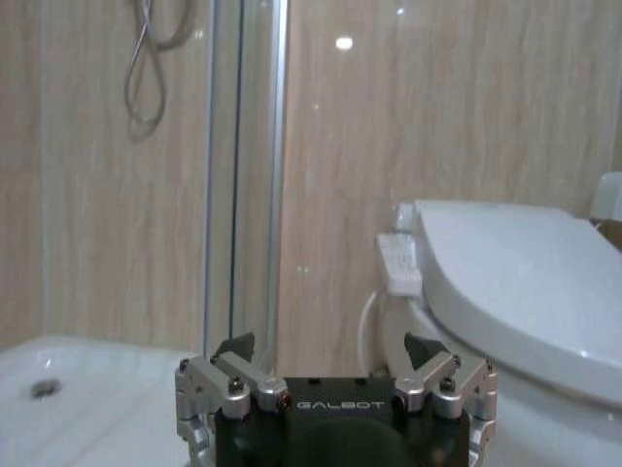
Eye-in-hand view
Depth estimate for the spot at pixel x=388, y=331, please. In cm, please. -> The camera is 85.0 centimetres from the spot at pixel x=388, y=331.
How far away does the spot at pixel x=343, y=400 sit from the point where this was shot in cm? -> The camera is 14.3 centimetres from the spot at pixel x=343, y=400.
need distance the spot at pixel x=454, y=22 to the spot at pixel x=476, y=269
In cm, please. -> 75.3 centimetres or so.
